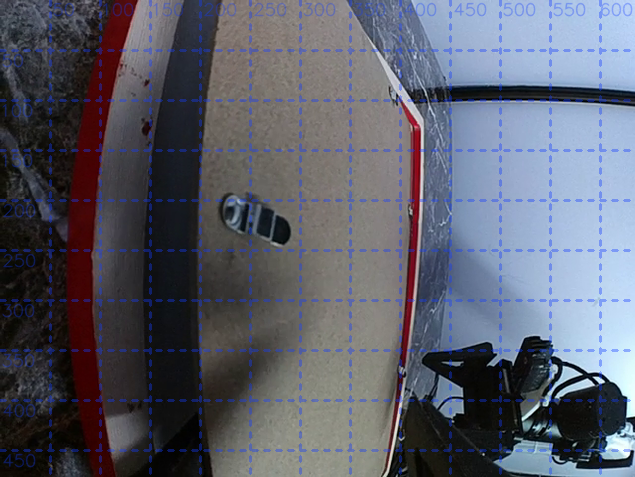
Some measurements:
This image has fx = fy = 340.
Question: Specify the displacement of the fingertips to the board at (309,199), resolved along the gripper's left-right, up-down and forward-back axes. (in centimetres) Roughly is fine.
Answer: 0 left; 4 up; 8 forward

